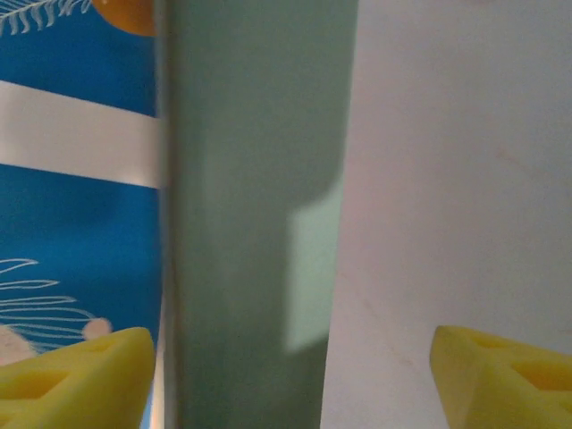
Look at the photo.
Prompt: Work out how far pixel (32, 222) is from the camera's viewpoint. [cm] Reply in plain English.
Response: It's roughly 50.1 cm from the lens.

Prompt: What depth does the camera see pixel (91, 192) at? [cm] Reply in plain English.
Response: 54.1 cm from the camera.

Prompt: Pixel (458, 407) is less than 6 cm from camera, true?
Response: No.

